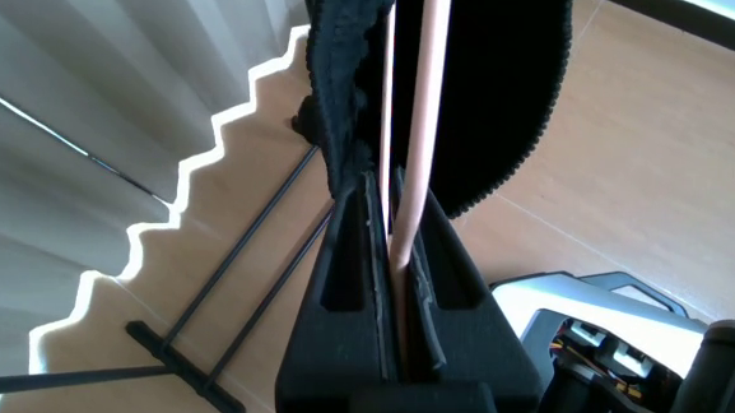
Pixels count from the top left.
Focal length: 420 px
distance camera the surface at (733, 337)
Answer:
348 millimeters
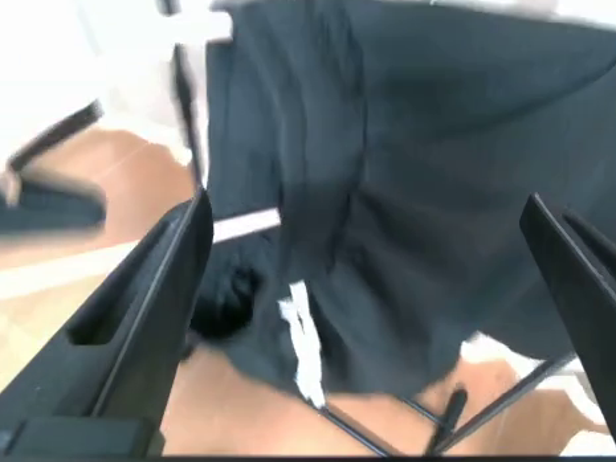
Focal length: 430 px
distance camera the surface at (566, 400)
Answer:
1027 millimeters
